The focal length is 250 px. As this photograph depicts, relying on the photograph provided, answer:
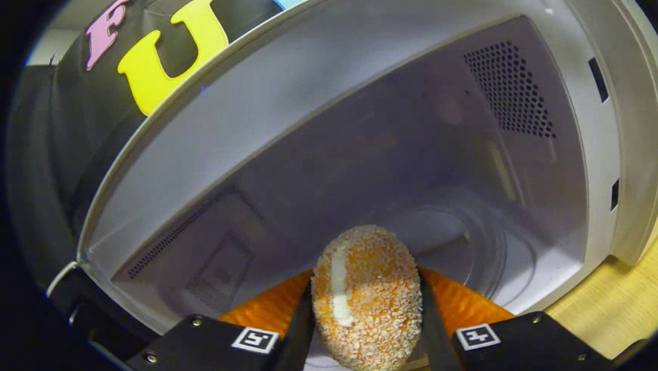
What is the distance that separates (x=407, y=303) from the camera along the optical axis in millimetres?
100

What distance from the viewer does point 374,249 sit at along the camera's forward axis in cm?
12.0

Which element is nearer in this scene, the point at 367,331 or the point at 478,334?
the point at 478,334

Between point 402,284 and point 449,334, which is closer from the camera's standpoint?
point 449,334

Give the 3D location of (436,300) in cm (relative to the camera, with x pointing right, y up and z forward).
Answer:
(4.9, -6.4, 9.8)

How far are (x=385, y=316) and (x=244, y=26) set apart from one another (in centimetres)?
58.0

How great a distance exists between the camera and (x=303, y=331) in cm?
8.8

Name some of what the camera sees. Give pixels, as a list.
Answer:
- glass turntable [469, 248]

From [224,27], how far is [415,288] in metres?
0.599

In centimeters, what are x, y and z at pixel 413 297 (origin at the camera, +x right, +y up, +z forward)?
(4.0, -6.4, 10.4)

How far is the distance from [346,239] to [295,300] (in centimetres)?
4.5

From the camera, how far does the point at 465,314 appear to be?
79 millimetres

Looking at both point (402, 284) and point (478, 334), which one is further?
point (402, 284)

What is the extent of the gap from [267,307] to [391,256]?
6.9 cm

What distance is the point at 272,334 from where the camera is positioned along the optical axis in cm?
7.2

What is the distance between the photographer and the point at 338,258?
0.117 metres

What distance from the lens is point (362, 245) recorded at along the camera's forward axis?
0.121 meters

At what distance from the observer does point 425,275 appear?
125mm
